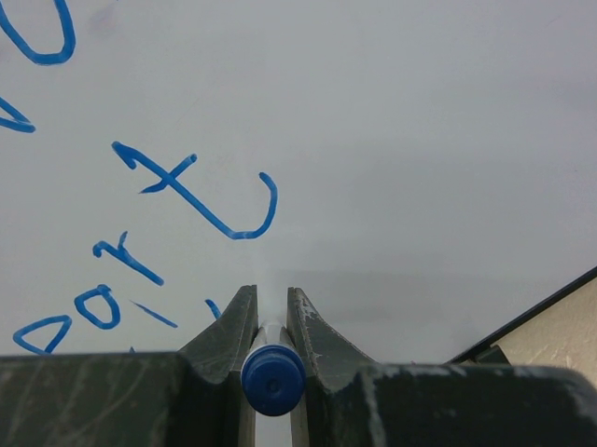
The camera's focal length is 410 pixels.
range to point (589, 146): 17.9 cm
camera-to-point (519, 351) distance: 23.1 cm
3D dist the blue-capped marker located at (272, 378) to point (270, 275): 10.6 cm
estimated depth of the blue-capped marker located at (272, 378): 7.7 cm
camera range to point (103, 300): 17.5 cm
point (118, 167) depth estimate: 15.4 cm
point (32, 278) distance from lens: 16.6 cm
